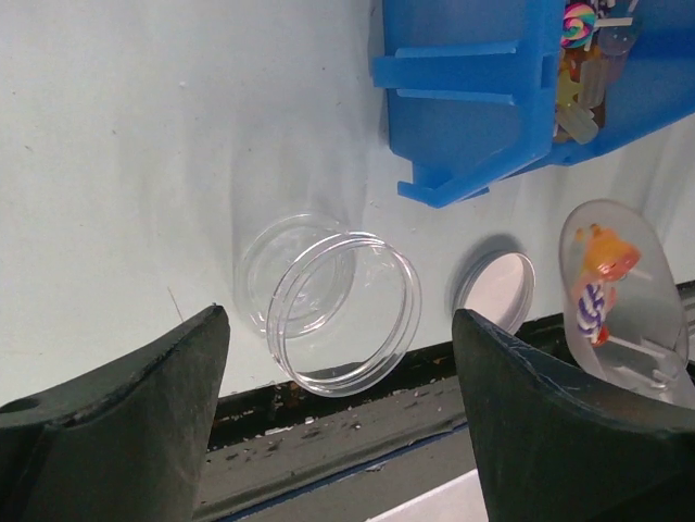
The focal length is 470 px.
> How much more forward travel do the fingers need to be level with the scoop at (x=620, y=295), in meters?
0.051 meters
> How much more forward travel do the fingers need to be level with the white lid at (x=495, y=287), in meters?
0.144 meters
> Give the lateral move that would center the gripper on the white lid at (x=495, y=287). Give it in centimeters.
right: 12.6 centimeters
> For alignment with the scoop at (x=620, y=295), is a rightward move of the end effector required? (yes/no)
yes
